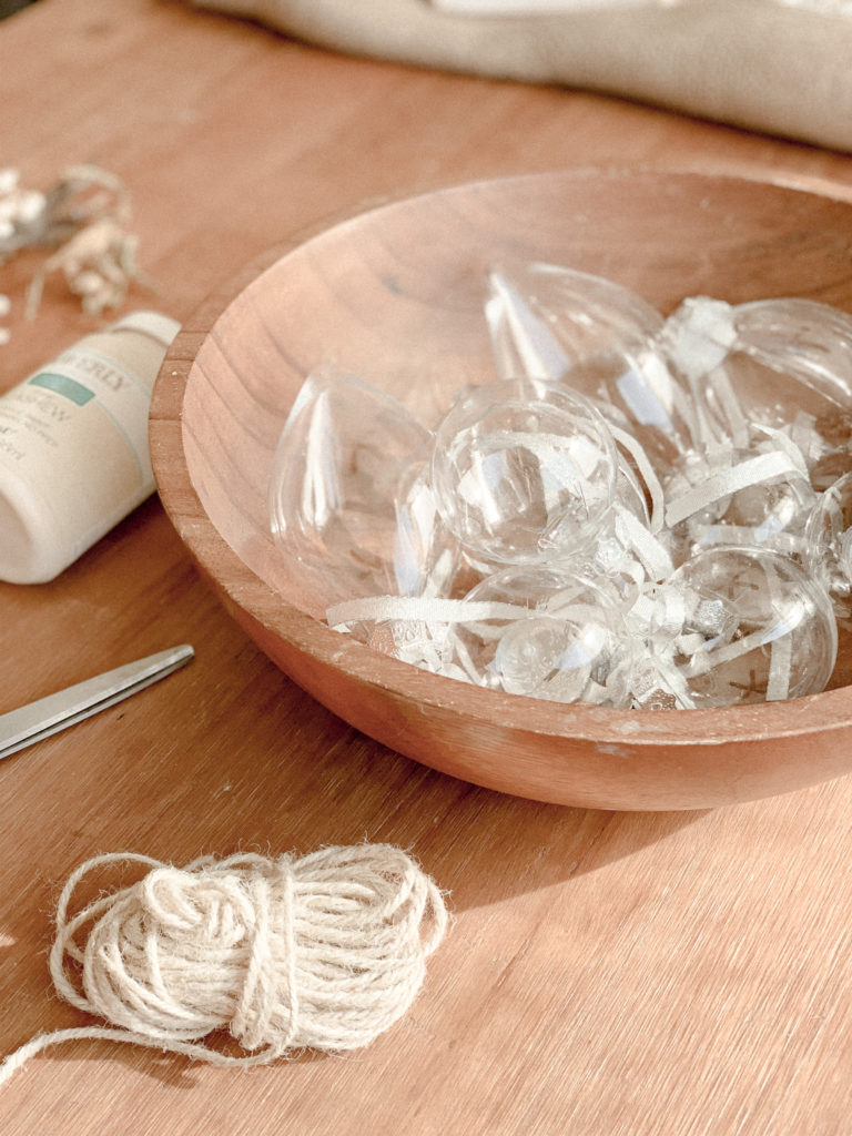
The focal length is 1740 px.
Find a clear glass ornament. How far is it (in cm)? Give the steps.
Position in the image: (347, 487)
Endpoints: (336, 369), (359, 595)
Size in the image = sqrt((359 - 336)^2 + (595 - 369)^2) = 227 px
True size ≈ 7.8 cm
Depth = focal length * true size / size in the image = 1740 * 7.8 / 227 = 59.8 cm
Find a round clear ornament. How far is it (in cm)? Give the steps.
Position in the image: (523, 472)
Endpoints: (457, 396), (586, 545)
Size in the image = sqrt((586 - 457)^2 + (545 - 396)^2) = 197 px
True size ≈ 6.3 cm
Depth = focal length * true size / size in the image = 1740 * 6.3 / 197 = 55.6 cm
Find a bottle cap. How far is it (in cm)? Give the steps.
Position in the image: (149, 325)
Endpoints: (112, 324), (180, 330)
Size in the image = sqrt((180 - 112)^2 + (330 - 324)^2) = 68 px
True size ≈ 2.7 cm
Depth = focal length * true size / size in the image = 1740 * 2.7 / 68 = 69.1 cm
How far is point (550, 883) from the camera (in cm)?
54.6
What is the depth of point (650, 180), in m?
0.66
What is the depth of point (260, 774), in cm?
57.5
